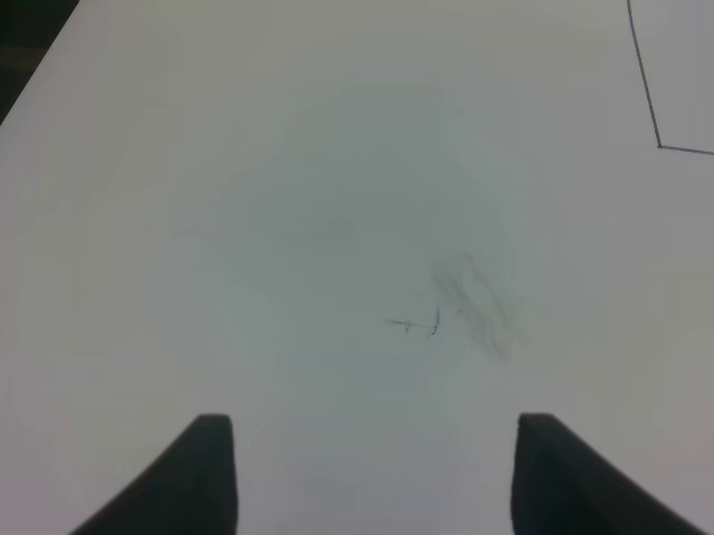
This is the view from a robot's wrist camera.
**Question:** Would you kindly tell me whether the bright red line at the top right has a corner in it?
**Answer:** The line at the top right does have a corner, but it is black rather than bright red.

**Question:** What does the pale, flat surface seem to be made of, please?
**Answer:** Smooth, whiteboard-like coated material

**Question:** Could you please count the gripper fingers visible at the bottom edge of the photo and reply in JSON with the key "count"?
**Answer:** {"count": 2}

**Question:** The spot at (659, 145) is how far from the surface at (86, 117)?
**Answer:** 0.418 m

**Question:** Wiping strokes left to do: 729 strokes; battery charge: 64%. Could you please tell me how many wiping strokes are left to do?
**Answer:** There are 729 strokes left to do.

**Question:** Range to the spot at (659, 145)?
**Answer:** 0.501 m

